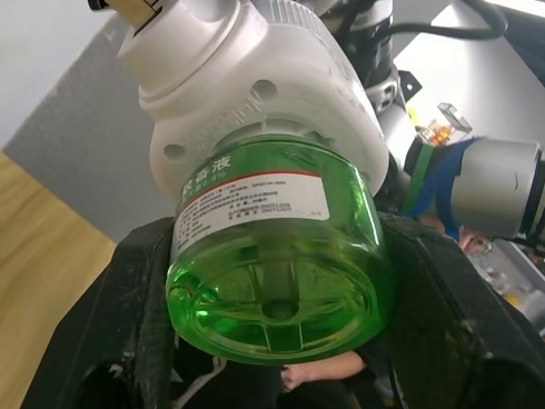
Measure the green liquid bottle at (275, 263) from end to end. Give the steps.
Real span ≈ 4.7 cm
Edges: (253, 137), (293, 363)
Span in pixels = √((293 - 253)² + (363 - 137)²) = 230 px
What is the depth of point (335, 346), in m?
0.085
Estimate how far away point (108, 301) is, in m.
0.064
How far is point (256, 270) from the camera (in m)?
0.072
